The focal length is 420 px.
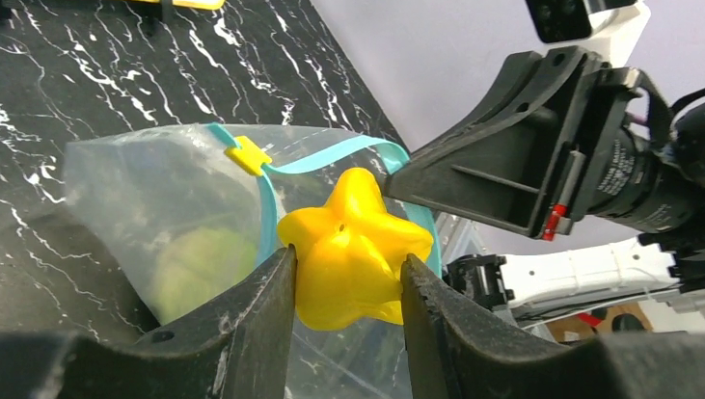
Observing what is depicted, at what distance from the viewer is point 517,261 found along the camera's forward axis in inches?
21.34

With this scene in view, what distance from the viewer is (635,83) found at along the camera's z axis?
20.1cm

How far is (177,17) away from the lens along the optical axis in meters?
0.507

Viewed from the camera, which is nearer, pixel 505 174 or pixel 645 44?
pixel 505 174

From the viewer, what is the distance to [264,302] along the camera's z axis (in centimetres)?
9.8

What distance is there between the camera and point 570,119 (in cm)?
21.3

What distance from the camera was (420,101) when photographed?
2.562 ft

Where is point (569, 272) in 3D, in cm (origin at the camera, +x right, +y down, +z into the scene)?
(27.4, 9.2, 52.0)

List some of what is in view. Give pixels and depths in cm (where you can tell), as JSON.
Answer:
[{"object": "yellow lobed toy fruit", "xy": [355, 251], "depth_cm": 12.8}, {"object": "green round fruit", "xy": [198, 268]}, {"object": "zip-top bag", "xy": [159, 210]}]

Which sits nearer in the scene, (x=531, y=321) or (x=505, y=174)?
(x=505, y=174)

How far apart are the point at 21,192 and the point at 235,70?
0.292m

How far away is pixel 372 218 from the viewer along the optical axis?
134 millimetres

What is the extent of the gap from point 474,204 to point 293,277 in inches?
4.78

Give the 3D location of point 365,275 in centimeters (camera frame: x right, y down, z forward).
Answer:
(0.4, 2.3, 12.8)

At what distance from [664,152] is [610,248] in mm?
320

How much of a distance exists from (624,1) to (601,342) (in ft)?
0.844

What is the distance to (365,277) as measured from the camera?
5.07 inches
